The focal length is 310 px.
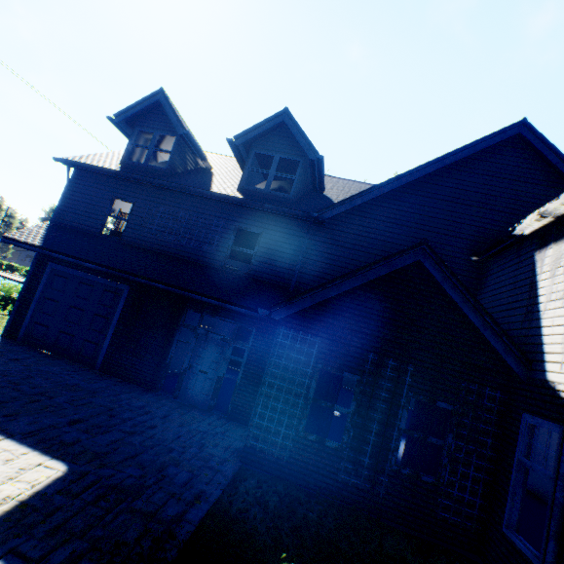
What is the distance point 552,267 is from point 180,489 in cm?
803

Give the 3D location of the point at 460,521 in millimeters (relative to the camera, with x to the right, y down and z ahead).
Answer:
(3508, 4715, 6046)

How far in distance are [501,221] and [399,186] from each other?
127 inches

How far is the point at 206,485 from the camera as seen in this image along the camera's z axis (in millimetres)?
5527

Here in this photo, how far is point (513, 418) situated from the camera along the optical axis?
599 centimetres

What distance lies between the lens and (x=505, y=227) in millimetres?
9473

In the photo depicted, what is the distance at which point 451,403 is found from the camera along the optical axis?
6505mm

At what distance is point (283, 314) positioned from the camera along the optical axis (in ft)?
22.6

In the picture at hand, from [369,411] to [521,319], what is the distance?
382 cm

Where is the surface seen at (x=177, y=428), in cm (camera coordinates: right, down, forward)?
(-260, 363, 773)

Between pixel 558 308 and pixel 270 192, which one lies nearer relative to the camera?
pixel 558 308

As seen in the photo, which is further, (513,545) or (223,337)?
(223,337)

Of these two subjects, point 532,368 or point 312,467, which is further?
point 312,467

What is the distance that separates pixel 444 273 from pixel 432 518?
4.95 m

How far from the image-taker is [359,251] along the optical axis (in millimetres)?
9988

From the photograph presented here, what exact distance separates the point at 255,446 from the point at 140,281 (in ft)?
18.8

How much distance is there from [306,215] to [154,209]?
5.60 meters

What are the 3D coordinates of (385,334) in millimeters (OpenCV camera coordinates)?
(2322, 1182, 6983)

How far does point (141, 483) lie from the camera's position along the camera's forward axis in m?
5.07

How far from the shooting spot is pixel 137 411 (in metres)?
8.02

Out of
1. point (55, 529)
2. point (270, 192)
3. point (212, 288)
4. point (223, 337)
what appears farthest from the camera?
point (270, 192)

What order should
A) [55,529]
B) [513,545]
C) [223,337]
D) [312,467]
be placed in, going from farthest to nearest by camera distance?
[223,337] > [312,467] > [513,545] > [55,529]

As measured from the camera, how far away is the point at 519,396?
600 centimetres
